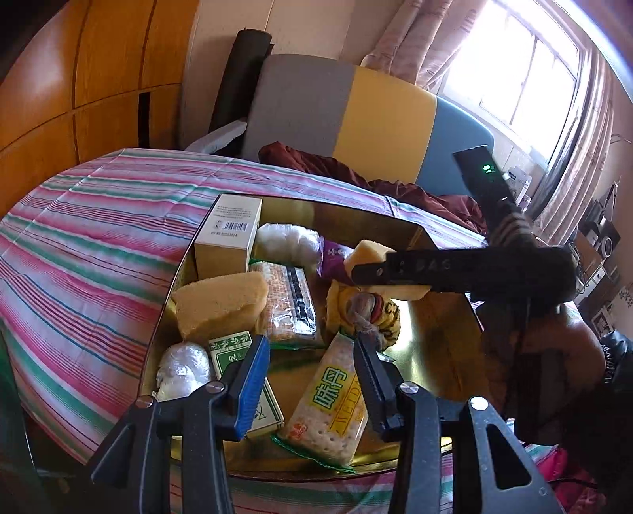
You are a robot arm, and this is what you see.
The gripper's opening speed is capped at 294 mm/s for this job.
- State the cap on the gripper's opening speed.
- The opening speed is capped at 294 mm/s.
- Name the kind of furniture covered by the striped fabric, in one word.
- Bed
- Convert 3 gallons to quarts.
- 12 quarts
- Distance of the white box seen at (231, 237) from the lens? (in mm)
- 210 mm
- Check the photo: how much farther is the cracker pack seen at (330, 407) than pixel (304, 455)? (in mm)
- 21 mm
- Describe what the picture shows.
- A gold-coloured tray of packaged snacks, boxes and other small items sits on striped fabric, with black gripper jaws in front and a hand holding a black device at the right.
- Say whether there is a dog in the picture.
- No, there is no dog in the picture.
